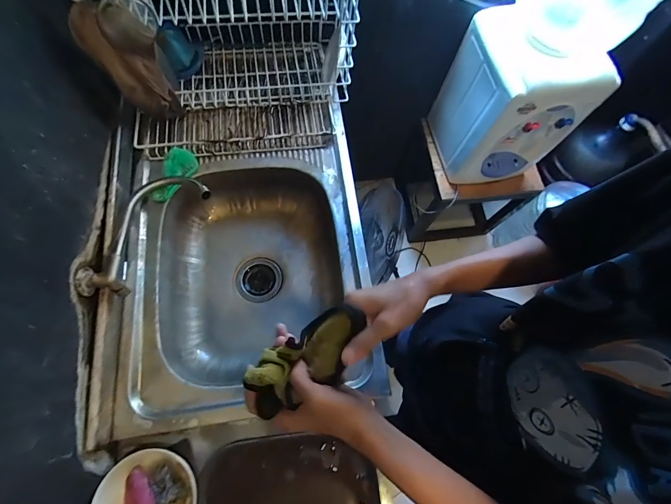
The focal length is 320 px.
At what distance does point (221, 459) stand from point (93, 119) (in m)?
0.66

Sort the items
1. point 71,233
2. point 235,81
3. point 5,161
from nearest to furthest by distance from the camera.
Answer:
point 5,161 < point 71,233 < point 235,81

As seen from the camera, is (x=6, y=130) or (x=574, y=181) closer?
(x=6, y=130)

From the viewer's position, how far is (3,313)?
394 millimetres

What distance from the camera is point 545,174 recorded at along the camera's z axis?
1.35 m

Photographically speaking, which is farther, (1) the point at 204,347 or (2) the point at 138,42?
(1) the point at 204,347

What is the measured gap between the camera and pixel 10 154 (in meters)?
0.42

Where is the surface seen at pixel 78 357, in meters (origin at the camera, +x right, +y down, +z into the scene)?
(-0.403, 0.165, 0.508)

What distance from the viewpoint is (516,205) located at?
1403 millimetres

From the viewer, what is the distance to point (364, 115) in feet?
4.81

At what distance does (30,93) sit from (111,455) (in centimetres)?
58.3

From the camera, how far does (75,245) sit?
532 mm

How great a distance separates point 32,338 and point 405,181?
1582mm

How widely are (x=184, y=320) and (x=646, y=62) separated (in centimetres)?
155.6

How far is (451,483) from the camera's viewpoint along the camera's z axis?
32.6 cm

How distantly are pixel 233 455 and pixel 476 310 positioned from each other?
477 millimetres

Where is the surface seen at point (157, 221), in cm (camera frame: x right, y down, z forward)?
(-38.3, -6.6, 70.0)

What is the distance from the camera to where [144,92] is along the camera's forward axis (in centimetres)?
62.9

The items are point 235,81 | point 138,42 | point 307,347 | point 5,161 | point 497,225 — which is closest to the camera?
point 307,347

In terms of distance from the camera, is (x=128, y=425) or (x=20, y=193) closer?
(x=20, y=193)

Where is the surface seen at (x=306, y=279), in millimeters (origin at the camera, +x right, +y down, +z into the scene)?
(-72, 69, 815)

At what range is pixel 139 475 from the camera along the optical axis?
0.50 m

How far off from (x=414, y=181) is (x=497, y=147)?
26.62 inches
